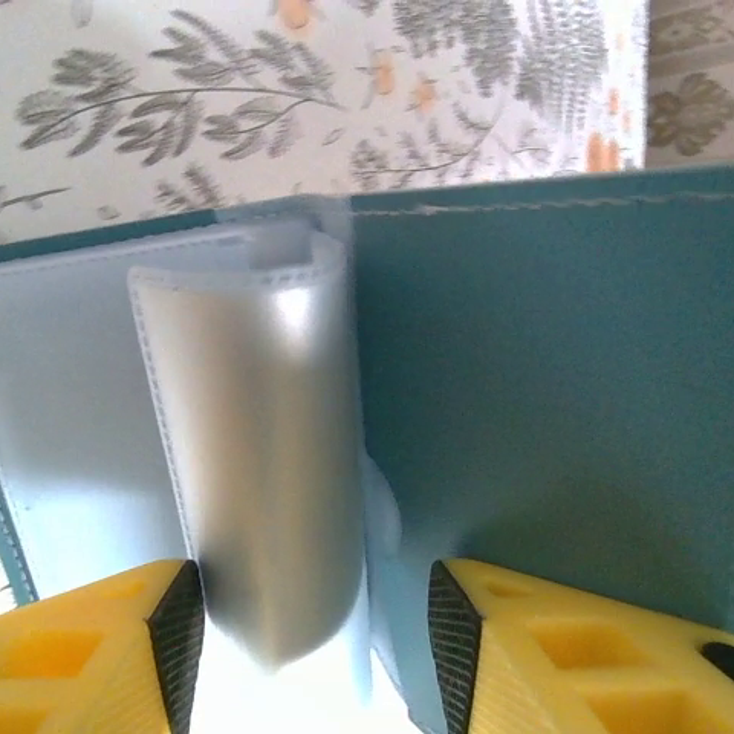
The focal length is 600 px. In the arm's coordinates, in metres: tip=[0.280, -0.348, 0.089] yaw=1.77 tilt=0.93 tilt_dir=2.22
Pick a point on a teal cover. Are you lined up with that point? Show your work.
Teal cover: at (575, 340)
Where the gripper would land if lowered straight down: (319, 585)
Offset right in the picture: about 0.003 m
Offset up in the picture: about 0.039 m
Picture right, in the arm's axes = (cos(yaw), sin(yaw)) = (cos(1.77), sin(1.77)) = (-0.198, 0.980)
Picture up, in the arm's axes = (-sin(yaw), cos(yaw)) = (-0.980, -0.198)
Move = offset right * picture right + offset up * picture up = 0.003 * (-0.198, 0.980) + 0.039 * (-0.980, -0.198) = (-0.039, -0.005) m
Target = tip + move = (0.280, -0.348) + (-0.039, -0.005) = (0.241, -0.353) m
Length of the move = sqrt((-0.039)^2 + (-0.005)^2) = 0.039 m
Lined up (within 0.02 m)? 0.039 >= 0.02, so no
